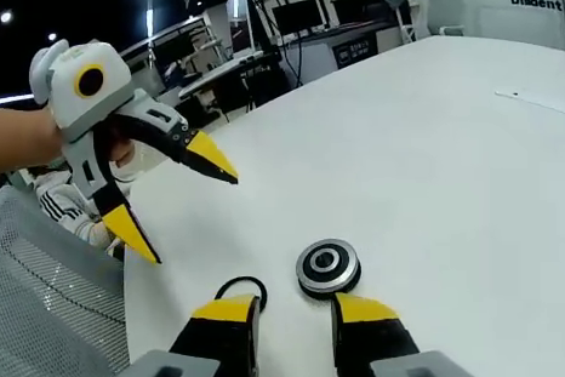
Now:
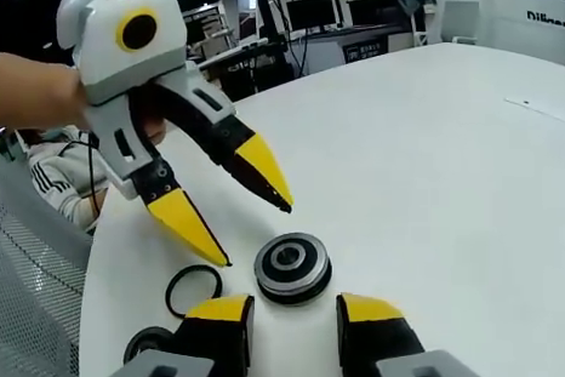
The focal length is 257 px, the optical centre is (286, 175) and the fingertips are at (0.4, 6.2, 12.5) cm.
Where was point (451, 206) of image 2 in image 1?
[453, 203]
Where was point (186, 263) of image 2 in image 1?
[229, 277]
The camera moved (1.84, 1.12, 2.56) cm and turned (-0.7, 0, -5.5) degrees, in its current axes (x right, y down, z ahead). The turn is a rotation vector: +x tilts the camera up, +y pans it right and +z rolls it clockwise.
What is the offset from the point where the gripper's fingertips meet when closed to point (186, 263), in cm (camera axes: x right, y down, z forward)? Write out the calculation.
In image 1: (229, 277)
Lens distortion: too large to triangulate
Depth by eye ≈ 17.5 cm
Right of the camera ≈ -7.6 cm
Down from the camera ≈ 6.7 cm
From the fingertips = (right, down, depth) − fingertips = (-7.6, 6.7, 17.5) − (0.4, 6.2, 12.5) = (-8.0, 0.5, 5.0) cm
Would the fingertips close on that exact spot? no
